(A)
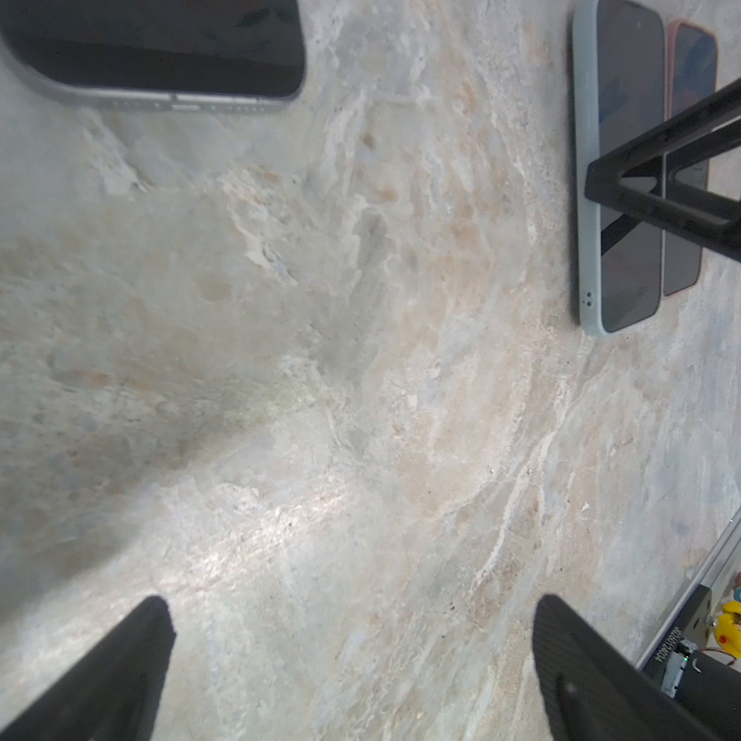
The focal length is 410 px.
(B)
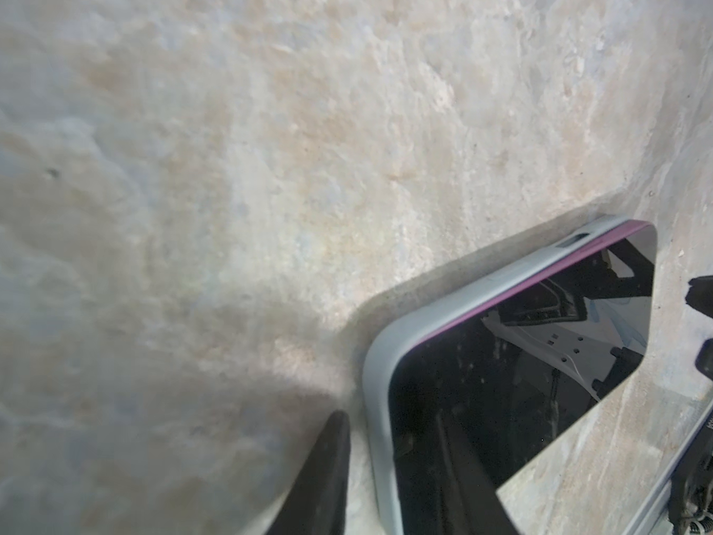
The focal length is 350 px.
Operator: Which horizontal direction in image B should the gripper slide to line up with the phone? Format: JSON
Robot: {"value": "right"}
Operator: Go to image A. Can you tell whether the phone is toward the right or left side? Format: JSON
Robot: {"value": "left"}
